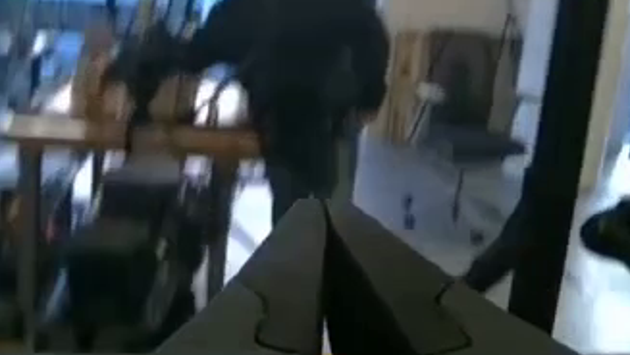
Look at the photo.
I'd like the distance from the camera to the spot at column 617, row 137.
4.641 metres.
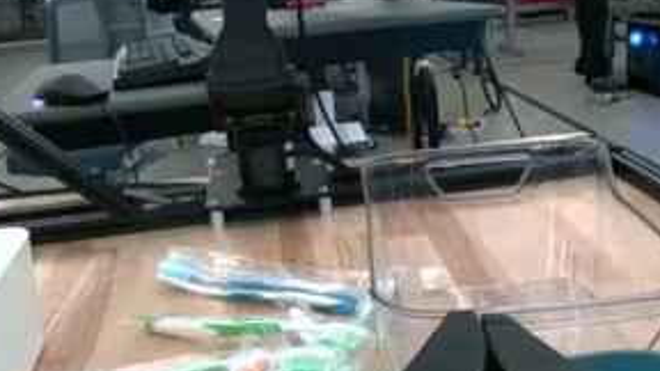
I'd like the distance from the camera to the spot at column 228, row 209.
0.744 metres.
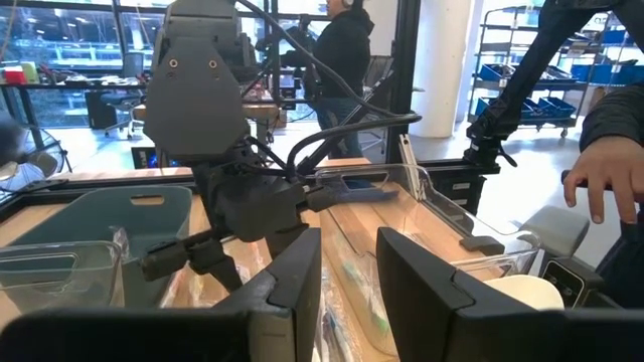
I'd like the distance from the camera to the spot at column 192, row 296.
0.367 metres.
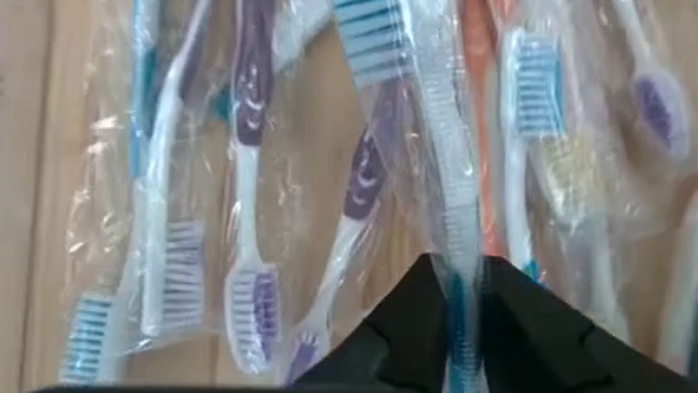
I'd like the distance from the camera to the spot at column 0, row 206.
0.179 metres.
